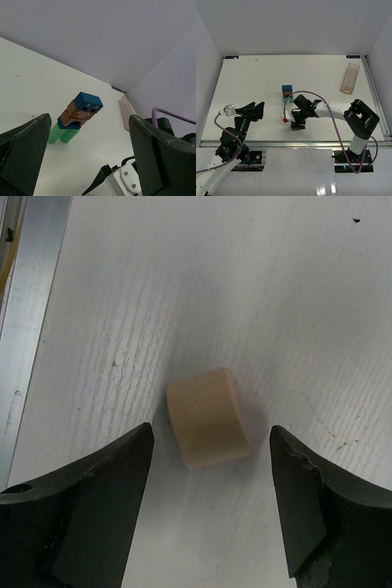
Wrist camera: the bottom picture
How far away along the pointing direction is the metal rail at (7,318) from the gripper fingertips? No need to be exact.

4 centimetres

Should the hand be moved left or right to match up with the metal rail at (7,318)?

left

